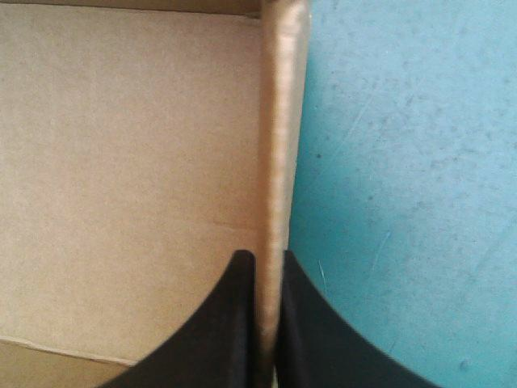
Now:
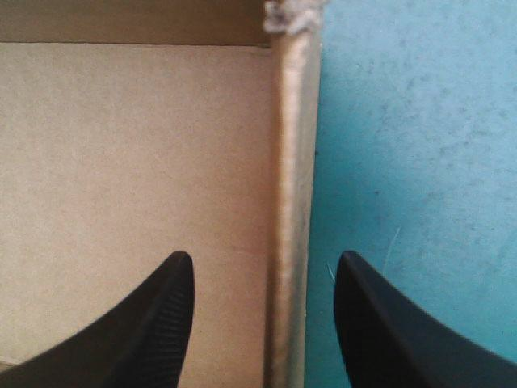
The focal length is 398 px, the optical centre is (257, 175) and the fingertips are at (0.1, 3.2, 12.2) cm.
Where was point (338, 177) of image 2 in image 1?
[337, 179]
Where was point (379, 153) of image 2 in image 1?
[376, 160]
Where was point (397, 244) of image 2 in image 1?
[385, 248]
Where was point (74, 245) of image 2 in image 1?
[52, 217]
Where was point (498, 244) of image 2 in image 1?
[477, 255]
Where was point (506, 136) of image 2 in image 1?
[491, 155]
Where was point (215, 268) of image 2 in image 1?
[197, 243]
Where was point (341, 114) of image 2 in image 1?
[345, 122]
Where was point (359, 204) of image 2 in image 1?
[353, 207]
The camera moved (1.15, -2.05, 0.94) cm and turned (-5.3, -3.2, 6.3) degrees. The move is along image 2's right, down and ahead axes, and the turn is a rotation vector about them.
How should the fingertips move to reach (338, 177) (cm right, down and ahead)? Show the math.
Match in image 1: (337, 179)
Lens distortion: small
Corrected for the turn = (337, 179) rotated by (5.3, 3.2, -6.3) degrees = (359, 132)
Disparity in y = 132 - 177 = -45 px
Pixels from centre = 132 - 175 = -43 px
Depth = (focal length × move down - pixels from centre × move ahead) / disparity = (398 × (-2.05) - (-43) × 0.94) / (-45) = (-815.9 - (-40.42)) / (-45) = -775.48 / (-45) = 17.2 cm
Right of the camera = (x - centre x) × depth / focal length = (338 - 257) × 17.2 / 398 = 3.5 cm
Down from the camera = (y - centre y) × depth / focal length = (177 - 175) × 17.2 / 398 = 0.1 cm
From the fingertips = (right, down, depth) - fingertips = (3.5, 0.1, 17.2) - (0.1, 3.2, 12.2) = (3.4, -3.1, 5.0) cm
Would the fingertips close on that exact spot? no
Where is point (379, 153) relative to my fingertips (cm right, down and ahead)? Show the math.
Match in image 1: (376, 160)
Lens distortion: small
Corrected for the turn = (376, 160) rotated by (5.3, 3.2, -6.3) degrees = (397, 108)
Disparity in y = 108 - 153 = -45 px
Pixels from centre = 108 - 175 = -67 px
Depth = (focal length × move down - pixels from centre × move ahead) / disparity = (398 × (-2.05) - (-67) × 0.94) / (-45) = (-815.9 - (-62.98)) / (-45) = -752.92 / (-45) = 16.7 cm
Right of the camera = (x - centre x) × depth / focal length = (379 - 257) × 16.7 / 398 = 5.1 cm
Down from the camera = (y - centre y) × depth / focal length = (153 - 175) × 16.7 / 398 = -0.9 cm
From the fingertips = (right, down, depth) - fingertips = (5.1, -0.9, 16.7) - (0.1, 3.2, 12.2) = (5.0, -4.1, 4.5) cm
Would the fingertips close on that exact spot? no
